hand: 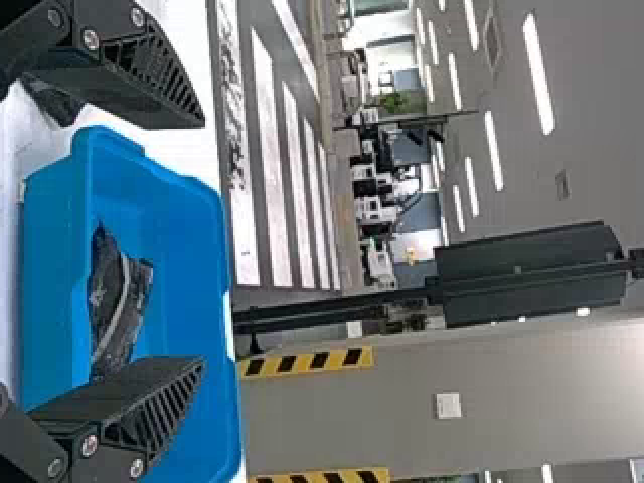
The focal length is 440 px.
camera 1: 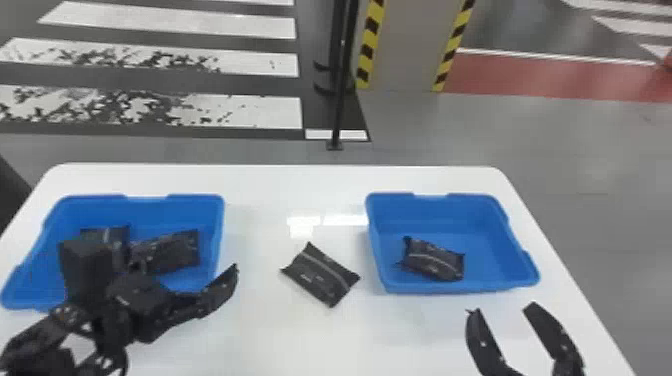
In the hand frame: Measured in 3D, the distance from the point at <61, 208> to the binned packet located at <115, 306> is 0.09 meters.
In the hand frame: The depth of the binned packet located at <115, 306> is 0.38 meters.
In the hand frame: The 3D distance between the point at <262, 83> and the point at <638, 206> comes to 3.15 meters.
